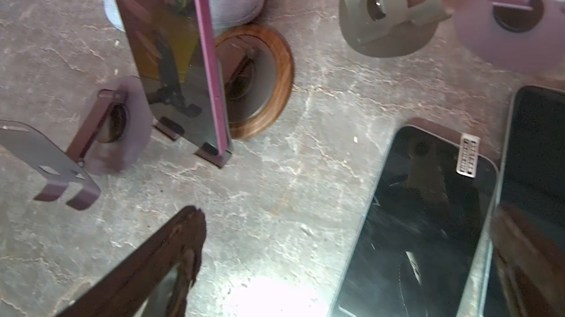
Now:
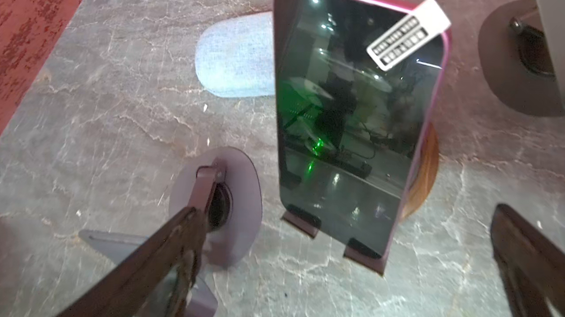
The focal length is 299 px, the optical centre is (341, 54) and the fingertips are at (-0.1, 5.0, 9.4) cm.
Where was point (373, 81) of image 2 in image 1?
[181, 3]
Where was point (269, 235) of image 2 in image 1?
[155, 146]
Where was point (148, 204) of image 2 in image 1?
[62, 121]
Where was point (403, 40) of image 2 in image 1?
out of view
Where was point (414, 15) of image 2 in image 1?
out of view
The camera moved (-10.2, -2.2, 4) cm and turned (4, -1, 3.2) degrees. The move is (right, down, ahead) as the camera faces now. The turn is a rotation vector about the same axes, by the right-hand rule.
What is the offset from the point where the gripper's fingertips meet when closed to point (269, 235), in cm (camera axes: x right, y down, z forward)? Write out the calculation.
Match in image 1: (155, 146)
Lens distortion: small
Without the rotation = (155, 146) rotated by (-4, 1, -3.2) degrees = (164, 179)
Disparity in x = 164 − 269 = -105 px
Pixels from centre = 164 − 341 = -177 px
Depth = (focal length × move right − pixels from centre × move ahead) ÷ disparity = (299 × (-10.2) − (-177) × 4) ÷ (-105) = (-3049.8 − (-708)) ÷ (-105) = -2341.8 ÷ (-105) = 22.3 cm
Right of the camera ≈ -5.4 cm
Down from the camera ≈ 12.7 cm
From the fingertips = (right, down, depth) − fingertips = (-5.4, 12.7, 22.3) − (-0.1, 5.0, 9.4) = (-5.3, 7.7, 12.9) cm
Between the fingers? no
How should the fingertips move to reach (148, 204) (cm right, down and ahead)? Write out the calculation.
Match in image 1: (62, 121)
Lens distortion: small
Without the rotation = (62, 121) rotated by (-4, 1, -3.2) degrees = (71, 158)
Disparity in x = 71 − 148 = -77 px
Pixels from centre = 71 − 341 = -270 px
Depth = (focal length × move right − pixels from centre × move ahead) ÷ disparity = (299 × (-10.2) − (-270) × 4) ÷ (-77) = (-3049.8 − (-1080)) ÷ (-77) = -1969.8 ÷ (-77) = 25.6 cm
Right of the camera ≈ -16.6 cm
Down from the camera ≈ 12.1 cm
From the fingertips = (right, down, depth) − fingertips = (-16.6, 12.1, 25.6) − (-0.1, 5.0, 9.4) = (-16.5, 7.1, 16.2) cm
Between the fingers? no
